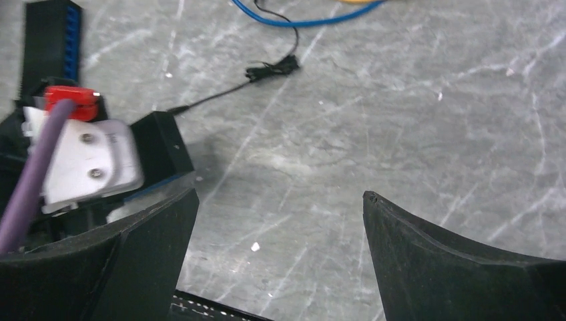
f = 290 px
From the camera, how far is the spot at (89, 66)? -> 0.401m
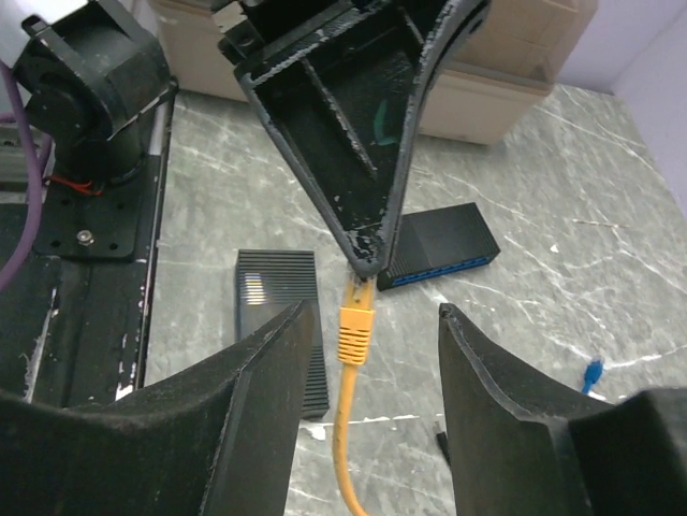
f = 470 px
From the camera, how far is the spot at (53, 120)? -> 0.341m
